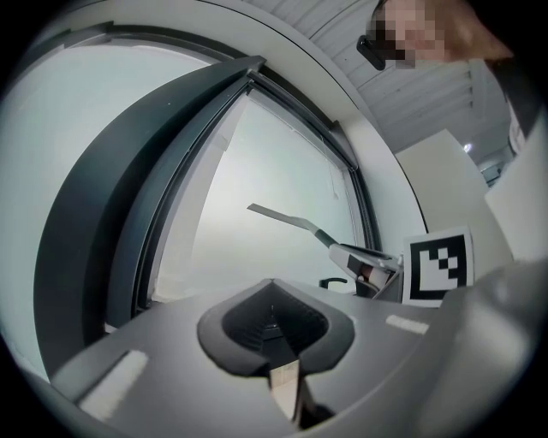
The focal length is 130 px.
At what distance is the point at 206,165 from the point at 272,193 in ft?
0.583

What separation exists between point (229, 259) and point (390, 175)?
0.924m

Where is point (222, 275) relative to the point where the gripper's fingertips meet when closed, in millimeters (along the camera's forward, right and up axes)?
(100, -101, -48)

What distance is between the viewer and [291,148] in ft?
1.606

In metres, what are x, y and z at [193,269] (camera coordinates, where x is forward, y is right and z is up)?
(0.184, -0.134, -0.084)

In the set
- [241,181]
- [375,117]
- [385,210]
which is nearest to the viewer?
[241,181]

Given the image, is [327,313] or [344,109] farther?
[344,109]

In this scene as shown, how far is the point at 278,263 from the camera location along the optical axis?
0.290m

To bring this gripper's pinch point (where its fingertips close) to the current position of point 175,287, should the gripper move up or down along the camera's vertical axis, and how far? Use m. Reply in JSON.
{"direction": "down", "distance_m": 0.053}

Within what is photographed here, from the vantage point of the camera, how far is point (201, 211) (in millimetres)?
221

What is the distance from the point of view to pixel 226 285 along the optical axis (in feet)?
0.686

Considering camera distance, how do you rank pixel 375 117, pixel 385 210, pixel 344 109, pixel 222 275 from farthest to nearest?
pixel 375 117 → pixel 344 109 → pixel 385 210 → pixel 222 275

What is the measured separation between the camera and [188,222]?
0.201 metres

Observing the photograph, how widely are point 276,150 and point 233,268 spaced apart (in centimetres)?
39.6

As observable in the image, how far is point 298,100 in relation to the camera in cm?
88.5

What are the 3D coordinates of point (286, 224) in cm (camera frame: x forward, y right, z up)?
(34.1, 3.2, -1.4)

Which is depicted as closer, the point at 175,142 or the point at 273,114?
the point at 175,142

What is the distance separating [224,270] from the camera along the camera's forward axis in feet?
0.708

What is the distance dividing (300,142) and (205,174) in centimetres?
50.8

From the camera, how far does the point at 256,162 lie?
1.128 feet

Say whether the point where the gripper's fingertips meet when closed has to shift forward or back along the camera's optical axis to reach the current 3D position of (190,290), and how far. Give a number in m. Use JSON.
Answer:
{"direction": "forward", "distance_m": 0.061}

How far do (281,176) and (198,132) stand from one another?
26.5cm

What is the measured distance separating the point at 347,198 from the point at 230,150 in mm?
687

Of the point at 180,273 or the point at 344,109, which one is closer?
the point at 180,273

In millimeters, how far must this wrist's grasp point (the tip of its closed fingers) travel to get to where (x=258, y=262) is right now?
161

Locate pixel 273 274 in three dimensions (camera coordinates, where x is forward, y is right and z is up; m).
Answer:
(0.273, -0.002, -0.122)

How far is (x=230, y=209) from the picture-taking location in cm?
25.9
